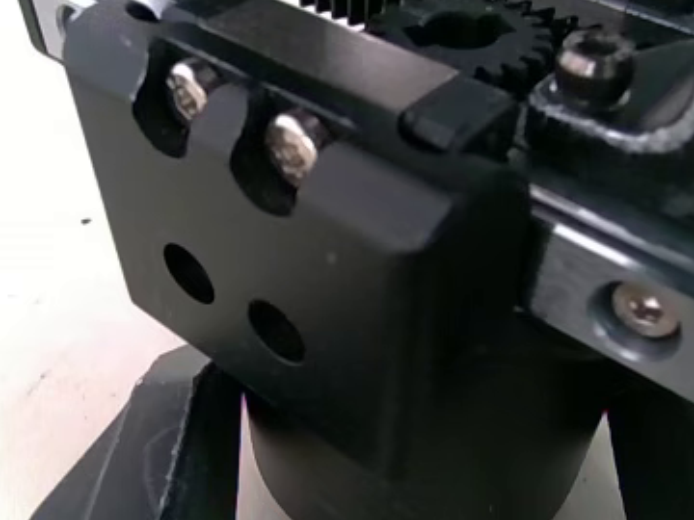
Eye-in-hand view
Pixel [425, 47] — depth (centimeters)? about 7.1cm
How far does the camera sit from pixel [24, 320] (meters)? about 0.127m
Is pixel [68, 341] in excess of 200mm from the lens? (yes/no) no
